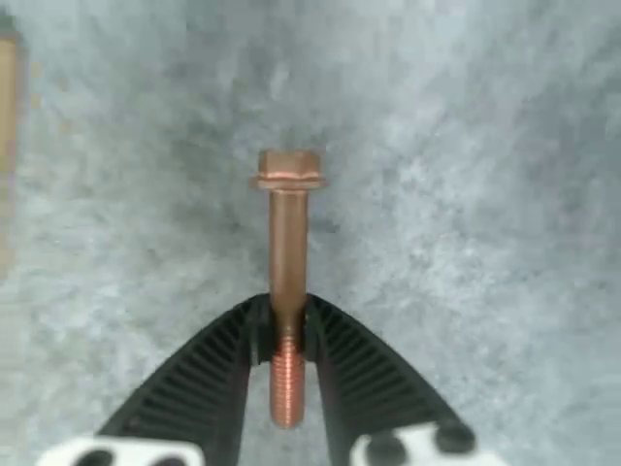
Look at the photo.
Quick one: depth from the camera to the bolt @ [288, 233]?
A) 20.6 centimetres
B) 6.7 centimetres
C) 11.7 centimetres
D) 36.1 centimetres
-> C)
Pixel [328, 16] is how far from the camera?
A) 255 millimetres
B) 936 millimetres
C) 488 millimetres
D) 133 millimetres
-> D)
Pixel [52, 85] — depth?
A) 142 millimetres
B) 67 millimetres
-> A)
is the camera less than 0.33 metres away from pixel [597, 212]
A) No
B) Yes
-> B)
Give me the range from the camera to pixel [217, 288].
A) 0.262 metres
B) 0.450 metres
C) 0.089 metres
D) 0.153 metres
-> D)
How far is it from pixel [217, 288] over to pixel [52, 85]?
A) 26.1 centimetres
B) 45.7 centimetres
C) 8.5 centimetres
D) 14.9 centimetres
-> C)
